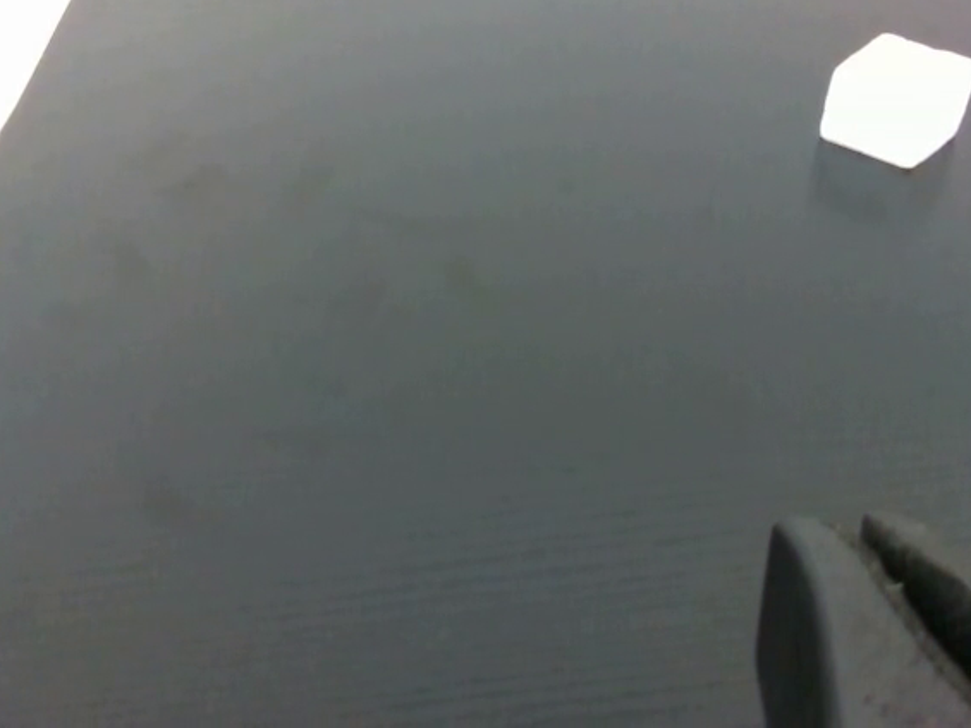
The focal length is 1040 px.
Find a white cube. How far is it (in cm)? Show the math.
Position in the image: (897, 97)
Edges: (832, 77), (960, 121)
Size in pixels = √((960 - 832)² + (121 - 77)²) = 135 px
Real size ≈ 4.4 cm
Depth = focal length · real size / size in pixels = 1040 · 4.4 / 135 = 33.9 cm
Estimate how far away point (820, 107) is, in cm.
39.1
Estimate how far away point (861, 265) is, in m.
0.32
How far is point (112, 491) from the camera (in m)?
0.26
